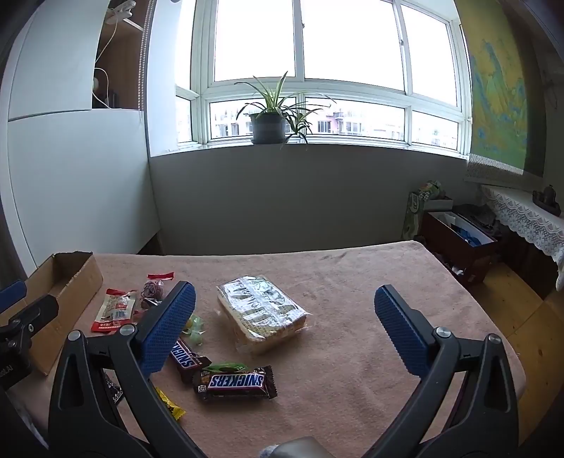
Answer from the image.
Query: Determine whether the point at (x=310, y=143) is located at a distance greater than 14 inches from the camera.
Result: yes
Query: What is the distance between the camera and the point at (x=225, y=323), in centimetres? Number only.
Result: 26.4
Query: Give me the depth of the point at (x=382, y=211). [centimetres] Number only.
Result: 88.2
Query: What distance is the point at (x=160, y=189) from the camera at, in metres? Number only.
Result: 0.798
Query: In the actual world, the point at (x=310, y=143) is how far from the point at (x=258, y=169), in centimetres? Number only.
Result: 21.6
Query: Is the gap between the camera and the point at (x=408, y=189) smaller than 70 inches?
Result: yes
